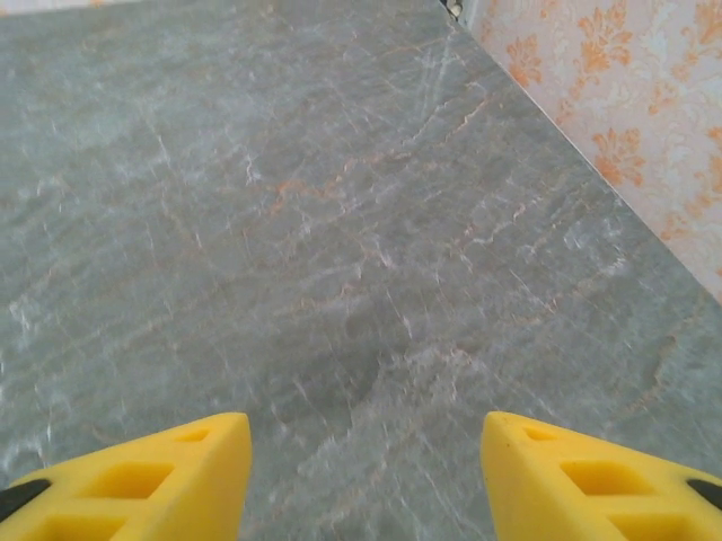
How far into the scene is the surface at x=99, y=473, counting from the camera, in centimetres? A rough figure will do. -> 7 cm
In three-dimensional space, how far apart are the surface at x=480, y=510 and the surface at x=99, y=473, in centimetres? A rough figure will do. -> 16 cm
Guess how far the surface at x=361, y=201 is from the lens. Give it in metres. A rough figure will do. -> 0.27 m
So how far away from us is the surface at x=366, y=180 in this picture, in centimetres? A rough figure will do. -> 28 cm
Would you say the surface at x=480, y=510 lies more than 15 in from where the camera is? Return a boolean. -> False
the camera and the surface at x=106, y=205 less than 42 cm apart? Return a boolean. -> True
